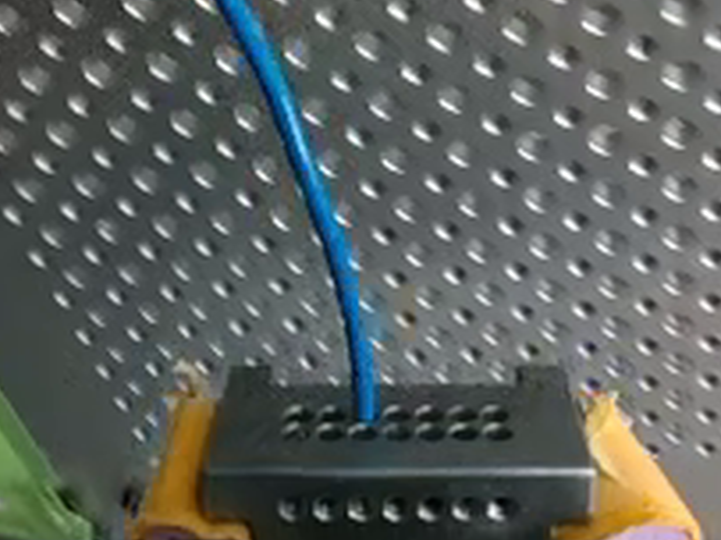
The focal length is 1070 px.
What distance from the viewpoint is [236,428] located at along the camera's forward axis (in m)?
0.114

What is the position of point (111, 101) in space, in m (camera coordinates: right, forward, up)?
(-0.073, 0.316, 0.049)

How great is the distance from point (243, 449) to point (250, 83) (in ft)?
0.683

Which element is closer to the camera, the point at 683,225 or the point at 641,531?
the point at 641,531

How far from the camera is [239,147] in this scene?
0.324 m

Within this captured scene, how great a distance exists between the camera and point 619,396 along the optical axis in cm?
38.2

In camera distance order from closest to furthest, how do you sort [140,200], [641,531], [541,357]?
1. [641,531]
2. [140,200]
3. [541,357]

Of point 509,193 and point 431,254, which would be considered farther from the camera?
point 431,254

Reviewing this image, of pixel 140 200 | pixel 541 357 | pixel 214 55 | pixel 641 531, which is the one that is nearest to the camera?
pixel 641 531

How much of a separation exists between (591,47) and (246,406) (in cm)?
19.5

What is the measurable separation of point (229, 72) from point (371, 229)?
6.9 centimetres

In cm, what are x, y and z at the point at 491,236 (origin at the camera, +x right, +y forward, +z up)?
(4.1, 33.5, 1.1)

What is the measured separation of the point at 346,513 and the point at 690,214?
0.237 meters

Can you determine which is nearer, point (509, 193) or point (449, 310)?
point (509, 193)

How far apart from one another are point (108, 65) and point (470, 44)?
104 mm

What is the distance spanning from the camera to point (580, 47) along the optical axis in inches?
11.15

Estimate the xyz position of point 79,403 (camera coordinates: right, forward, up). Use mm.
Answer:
(-111, 426, -53)

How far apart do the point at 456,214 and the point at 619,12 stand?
8.3cm

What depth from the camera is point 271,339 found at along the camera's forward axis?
0.386 m

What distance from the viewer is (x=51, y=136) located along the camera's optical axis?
0.329 meters

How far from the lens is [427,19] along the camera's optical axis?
11.16 inches

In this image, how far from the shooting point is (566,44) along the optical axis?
0.284m

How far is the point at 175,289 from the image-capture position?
0.376 m
